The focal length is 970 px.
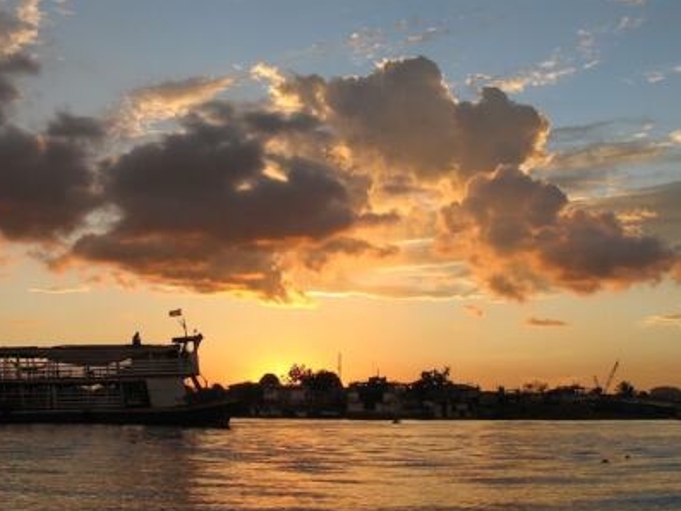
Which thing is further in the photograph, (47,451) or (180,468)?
(47,451)

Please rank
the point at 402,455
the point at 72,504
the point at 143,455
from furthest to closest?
1. the point at 402,455
2. the point at 143,455
3. the point at 72,504

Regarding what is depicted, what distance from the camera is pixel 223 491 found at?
37.6 metres

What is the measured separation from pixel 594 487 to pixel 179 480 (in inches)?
713

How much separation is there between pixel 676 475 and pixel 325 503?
2457cm

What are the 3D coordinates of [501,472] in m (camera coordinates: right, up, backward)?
(8.51, -11.49, -51.44)

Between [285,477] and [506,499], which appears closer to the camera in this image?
[506,499]

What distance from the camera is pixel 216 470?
156 ft

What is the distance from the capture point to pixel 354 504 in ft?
111

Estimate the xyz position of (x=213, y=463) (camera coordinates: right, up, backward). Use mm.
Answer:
(-6853, -11264, -52087)

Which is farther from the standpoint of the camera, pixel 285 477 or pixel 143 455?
pixel 143 455

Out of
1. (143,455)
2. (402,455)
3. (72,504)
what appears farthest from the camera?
(402,455)

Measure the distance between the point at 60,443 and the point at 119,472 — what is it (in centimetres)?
2355

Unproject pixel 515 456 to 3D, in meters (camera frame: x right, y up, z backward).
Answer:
(12.05, -13.93, -67.18)

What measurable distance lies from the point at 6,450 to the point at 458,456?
2941cm

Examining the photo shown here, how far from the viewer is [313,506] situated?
3291 centimetres

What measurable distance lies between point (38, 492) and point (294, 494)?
9463 millimetres

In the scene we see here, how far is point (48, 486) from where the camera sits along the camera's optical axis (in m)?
37.1

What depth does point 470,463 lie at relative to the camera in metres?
58.6

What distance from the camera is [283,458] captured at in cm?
6034

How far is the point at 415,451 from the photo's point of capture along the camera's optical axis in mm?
72537

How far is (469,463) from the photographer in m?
58.5

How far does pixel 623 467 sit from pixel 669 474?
5437 millimetres
